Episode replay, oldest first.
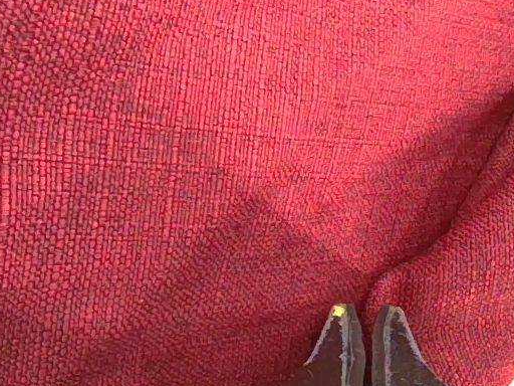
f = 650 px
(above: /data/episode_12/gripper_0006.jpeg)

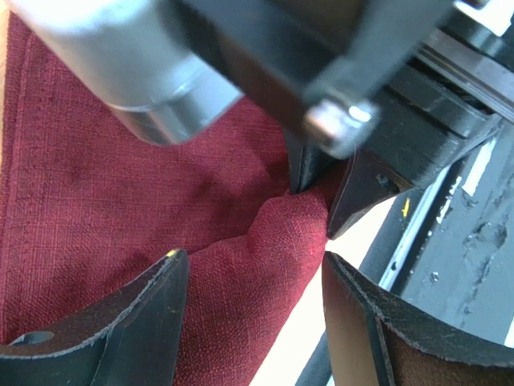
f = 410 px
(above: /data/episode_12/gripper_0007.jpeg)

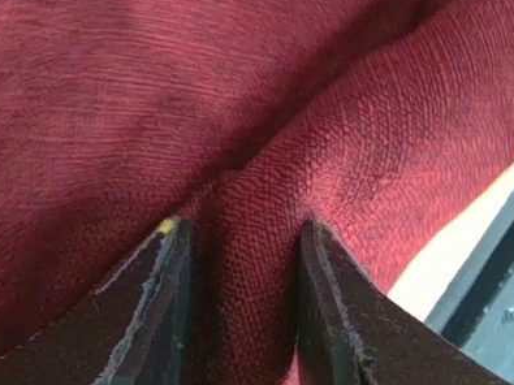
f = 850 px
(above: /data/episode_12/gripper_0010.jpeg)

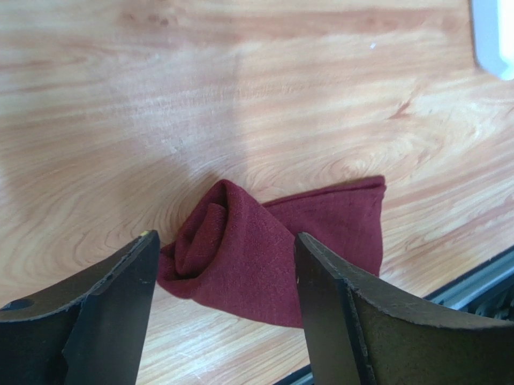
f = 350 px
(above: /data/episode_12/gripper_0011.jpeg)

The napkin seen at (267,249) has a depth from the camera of 207 mm.
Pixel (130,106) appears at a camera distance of 162 mm.
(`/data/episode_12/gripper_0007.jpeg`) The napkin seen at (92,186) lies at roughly 158 mm from the camera.
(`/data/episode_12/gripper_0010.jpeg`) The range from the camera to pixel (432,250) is 251 mm.
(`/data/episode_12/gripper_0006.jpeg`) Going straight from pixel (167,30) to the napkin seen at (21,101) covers 26 mm.
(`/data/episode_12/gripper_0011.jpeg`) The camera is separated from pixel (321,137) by 236 mm.
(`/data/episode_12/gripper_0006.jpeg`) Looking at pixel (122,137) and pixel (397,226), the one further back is pixel (397,226).
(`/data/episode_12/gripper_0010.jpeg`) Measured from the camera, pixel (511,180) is 278 mm away.
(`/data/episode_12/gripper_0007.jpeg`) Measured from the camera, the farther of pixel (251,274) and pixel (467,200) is pixel (467,200).
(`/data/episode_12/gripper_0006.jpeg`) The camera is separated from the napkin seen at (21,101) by 104 mm.
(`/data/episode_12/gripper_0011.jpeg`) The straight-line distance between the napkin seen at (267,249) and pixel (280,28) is 126 mm.
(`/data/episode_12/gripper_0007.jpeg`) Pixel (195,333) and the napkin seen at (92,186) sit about 68 mm from each other.
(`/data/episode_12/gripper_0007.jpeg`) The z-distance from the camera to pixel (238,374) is 144 mm.
